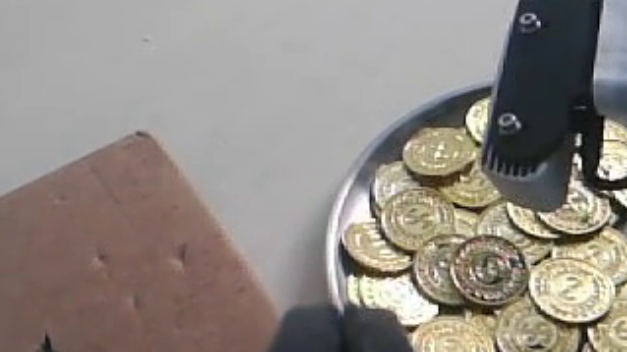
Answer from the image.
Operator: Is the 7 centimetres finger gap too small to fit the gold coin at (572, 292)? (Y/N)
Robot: N
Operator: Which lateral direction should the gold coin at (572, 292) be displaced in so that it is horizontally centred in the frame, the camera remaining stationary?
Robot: Left
